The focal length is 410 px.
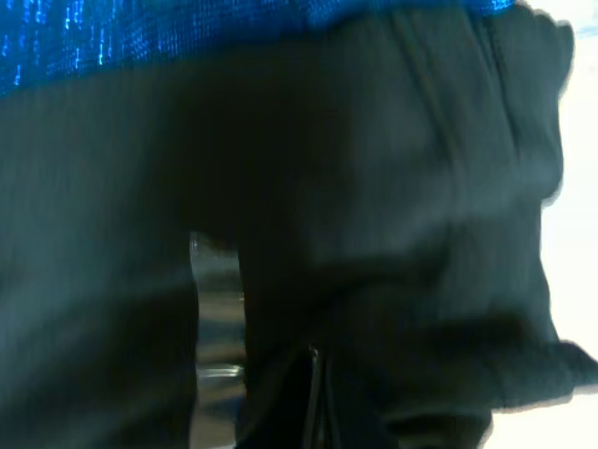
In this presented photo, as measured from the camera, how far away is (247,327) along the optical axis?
0.488ft

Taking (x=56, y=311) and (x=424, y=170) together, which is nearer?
(x=424, y=170)

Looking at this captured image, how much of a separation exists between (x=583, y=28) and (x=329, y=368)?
0.139 metres

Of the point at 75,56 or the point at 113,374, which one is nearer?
the point at 75,56

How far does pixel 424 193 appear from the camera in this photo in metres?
0.133

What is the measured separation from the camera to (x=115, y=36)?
127 millimetres

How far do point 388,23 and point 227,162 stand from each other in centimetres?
6.9

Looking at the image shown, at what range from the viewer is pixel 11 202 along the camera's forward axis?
0.141m

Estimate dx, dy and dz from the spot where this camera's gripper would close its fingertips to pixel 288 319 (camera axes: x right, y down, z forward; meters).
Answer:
(-0.008, 0.000, 0.050)

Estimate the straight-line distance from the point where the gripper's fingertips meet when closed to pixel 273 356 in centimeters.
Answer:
5.5

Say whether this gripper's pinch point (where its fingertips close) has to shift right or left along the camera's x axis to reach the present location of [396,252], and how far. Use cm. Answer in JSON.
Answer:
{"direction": "right", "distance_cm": 2.9}

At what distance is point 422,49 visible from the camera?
0.127 meters

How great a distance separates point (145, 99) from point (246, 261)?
64 mm

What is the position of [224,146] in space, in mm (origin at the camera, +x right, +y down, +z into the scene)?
(-25, -26, 139)

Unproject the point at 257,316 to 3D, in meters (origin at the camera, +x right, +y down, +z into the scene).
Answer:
(-0.015, 0.033, 0.148)

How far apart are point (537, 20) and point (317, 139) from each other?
0.082 m

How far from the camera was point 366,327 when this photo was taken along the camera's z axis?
0.455 ft

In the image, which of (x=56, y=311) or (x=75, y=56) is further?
(x=56, y=311)

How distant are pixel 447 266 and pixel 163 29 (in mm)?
121

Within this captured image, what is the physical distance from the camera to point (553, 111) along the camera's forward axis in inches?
5.38

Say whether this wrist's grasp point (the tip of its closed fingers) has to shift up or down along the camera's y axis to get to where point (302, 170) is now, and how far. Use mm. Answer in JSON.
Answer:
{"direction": "up", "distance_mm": 52}

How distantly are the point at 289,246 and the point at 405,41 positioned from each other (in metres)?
0.077

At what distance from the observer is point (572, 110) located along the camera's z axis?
0.460 feet

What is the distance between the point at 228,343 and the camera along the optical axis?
5.92 inches

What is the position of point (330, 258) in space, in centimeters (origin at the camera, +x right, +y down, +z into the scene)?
(1.1, 1.2, 13.9)
